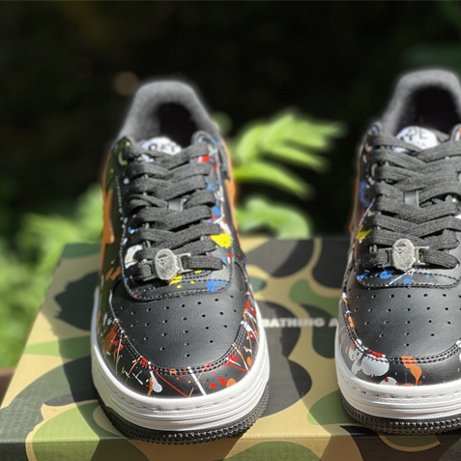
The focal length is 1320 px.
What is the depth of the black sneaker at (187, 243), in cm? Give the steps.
Edge pixels: (159, 81), (187, 441)
True size across the line of sight ≈ 22.4 cm
Apparent size = √((187 - 159)² + (441 - 81)²) = 361 px
Depth = focal length × true size / apparent size = 1320 × 22.4 / 361 = 81.9 cm
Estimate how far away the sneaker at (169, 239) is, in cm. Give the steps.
Edge pixels: (180, 83), (180, 442)
True size across the line of sight ≈ 22.3 cm
Apparent size = 442 - 83 = 359 px
Depth = focal length × true size / apparent size = 1320 × 22.3 / 359 = 82.0 cm
